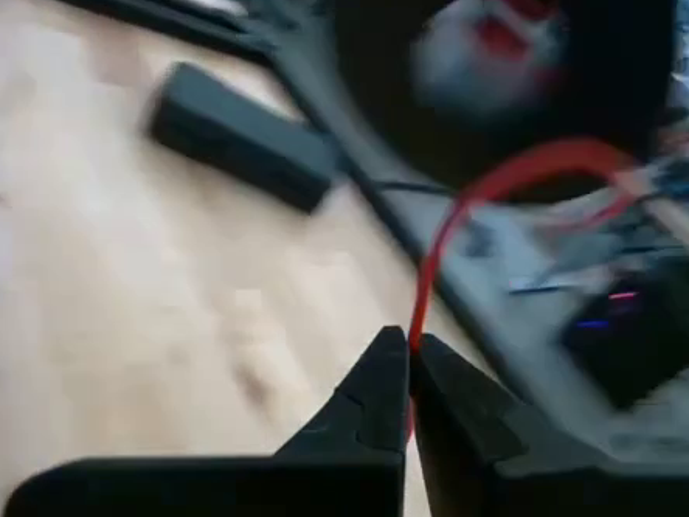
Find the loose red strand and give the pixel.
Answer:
(486, 193)

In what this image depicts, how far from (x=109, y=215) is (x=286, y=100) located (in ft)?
1.086

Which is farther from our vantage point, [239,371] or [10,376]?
[239,371]

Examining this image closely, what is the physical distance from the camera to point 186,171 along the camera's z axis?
390 mm

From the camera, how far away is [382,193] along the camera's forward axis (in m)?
0.512

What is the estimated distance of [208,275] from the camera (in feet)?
1.063

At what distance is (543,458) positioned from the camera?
56 millimetres

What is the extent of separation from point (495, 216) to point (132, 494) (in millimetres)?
3207

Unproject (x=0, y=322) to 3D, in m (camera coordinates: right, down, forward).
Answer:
(-0.156, 0.029, 0.231)

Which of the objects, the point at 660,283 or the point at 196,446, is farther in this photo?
the point at 660,283

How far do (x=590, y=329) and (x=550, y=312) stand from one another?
283 mm

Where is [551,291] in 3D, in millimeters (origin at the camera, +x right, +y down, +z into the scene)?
(1151, 182, 2739)

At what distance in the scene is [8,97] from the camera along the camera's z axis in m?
0.338

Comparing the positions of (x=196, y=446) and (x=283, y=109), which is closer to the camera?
(x=196, y=446)

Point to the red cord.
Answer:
(410,328)

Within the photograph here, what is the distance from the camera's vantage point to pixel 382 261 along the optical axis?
45.7cm

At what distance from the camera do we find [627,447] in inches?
78.30

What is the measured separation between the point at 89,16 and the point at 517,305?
2.226 metres

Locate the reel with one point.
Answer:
[515,61]

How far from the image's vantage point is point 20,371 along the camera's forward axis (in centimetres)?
22.1
